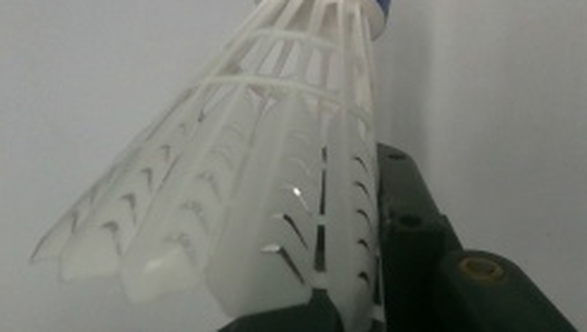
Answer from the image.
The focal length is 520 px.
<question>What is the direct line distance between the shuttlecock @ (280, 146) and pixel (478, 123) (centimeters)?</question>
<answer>11.4</answer>
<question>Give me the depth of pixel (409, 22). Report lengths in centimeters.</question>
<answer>16.7</answer>
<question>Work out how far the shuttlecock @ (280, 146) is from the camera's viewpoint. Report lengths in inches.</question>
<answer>2.7</answer>
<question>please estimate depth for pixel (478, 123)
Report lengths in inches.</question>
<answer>6.5</answer>
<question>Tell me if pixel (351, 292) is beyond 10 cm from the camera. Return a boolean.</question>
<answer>false</answer>
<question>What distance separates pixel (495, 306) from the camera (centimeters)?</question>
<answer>6.4</answer>
